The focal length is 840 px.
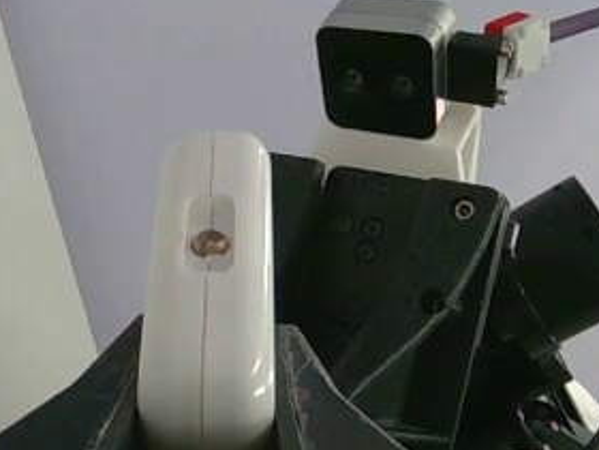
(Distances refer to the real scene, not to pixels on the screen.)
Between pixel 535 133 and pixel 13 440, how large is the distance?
825 millimetres

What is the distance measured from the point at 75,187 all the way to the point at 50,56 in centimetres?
13.9

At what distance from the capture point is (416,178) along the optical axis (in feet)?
0.91

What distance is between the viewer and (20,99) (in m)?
0.82

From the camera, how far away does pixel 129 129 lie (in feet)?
2.80

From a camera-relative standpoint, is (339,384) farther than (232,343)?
Yes

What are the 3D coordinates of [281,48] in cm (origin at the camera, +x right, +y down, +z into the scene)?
(-1.9, -17.9, 85.9)

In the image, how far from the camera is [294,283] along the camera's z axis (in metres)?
0.27

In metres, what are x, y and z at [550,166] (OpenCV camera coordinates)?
(0.251, -0.059, 0.861)

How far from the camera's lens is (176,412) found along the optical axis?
9.8 cm

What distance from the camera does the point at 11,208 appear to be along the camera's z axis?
69.0 cm

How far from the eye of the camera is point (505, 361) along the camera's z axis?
37.2cm

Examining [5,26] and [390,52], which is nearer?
[390,52]

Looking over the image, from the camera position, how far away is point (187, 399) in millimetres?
98

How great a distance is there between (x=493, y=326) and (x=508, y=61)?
0.383 feet

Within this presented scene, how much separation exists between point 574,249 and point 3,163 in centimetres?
52.4

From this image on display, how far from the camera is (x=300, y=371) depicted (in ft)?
0.39

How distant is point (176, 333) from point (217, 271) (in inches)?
0.40

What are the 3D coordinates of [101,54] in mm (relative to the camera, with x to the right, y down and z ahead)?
(-204, -175, 859)

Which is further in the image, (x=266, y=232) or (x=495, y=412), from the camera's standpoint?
(x=495, y=412)

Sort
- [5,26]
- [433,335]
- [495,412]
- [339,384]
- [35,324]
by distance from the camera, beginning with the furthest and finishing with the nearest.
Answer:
[5,26]
[35,324]
[495,412]
[433,335]
[339,384]

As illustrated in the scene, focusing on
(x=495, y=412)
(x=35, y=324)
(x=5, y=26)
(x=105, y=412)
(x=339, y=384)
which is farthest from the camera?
(x=5, y=26)
